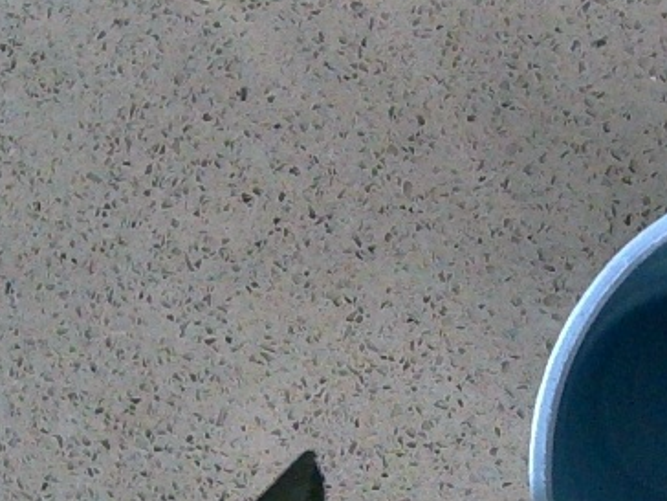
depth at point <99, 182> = 23.9 cm
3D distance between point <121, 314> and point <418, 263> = 9.2 cm
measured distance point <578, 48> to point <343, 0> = 7.0 cm
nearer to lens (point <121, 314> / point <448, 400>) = point <448, 400>
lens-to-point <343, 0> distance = 22.5 cm
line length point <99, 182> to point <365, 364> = 10.2 cm
